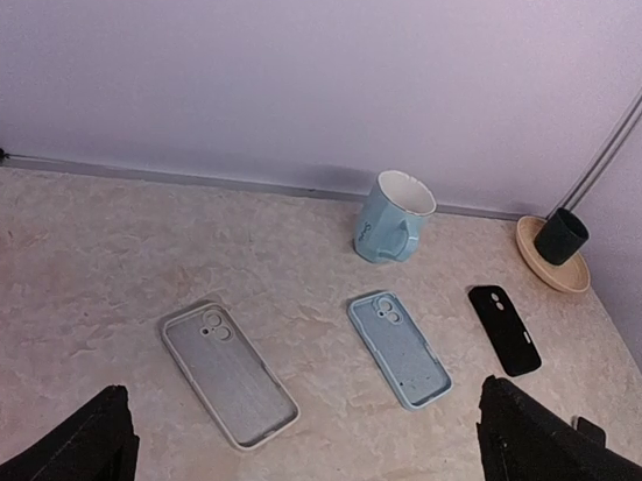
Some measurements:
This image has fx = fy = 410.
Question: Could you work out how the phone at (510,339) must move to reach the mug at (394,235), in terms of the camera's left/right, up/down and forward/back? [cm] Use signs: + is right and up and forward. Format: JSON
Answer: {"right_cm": -19, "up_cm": 16, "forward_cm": -2}

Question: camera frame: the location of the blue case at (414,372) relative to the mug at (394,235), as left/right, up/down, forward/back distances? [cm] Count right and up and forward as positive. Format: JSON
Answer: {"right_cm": 2, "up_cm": -16, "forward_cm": -6}

